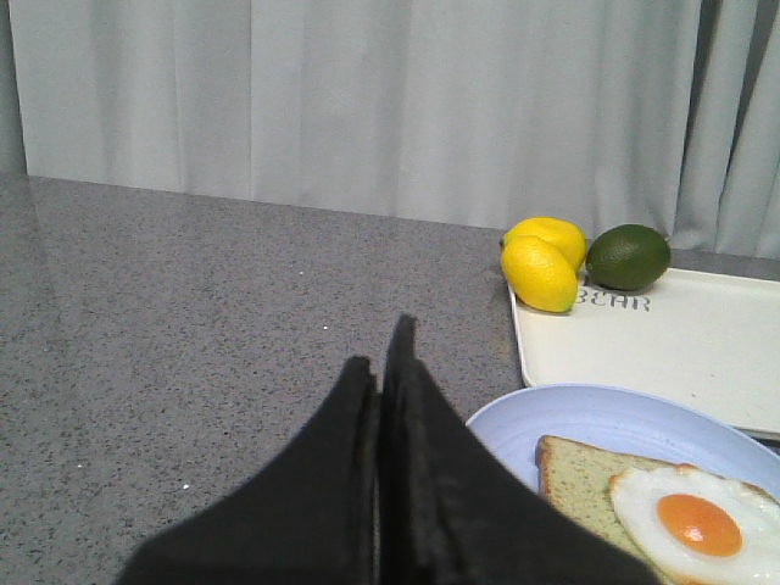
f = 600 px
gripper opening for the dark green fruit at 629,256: 80 mm
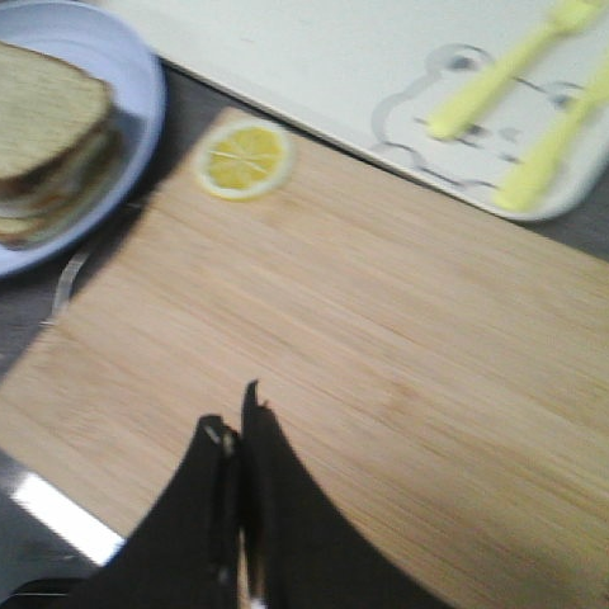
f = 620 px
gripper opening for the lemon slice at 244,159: 60 mm
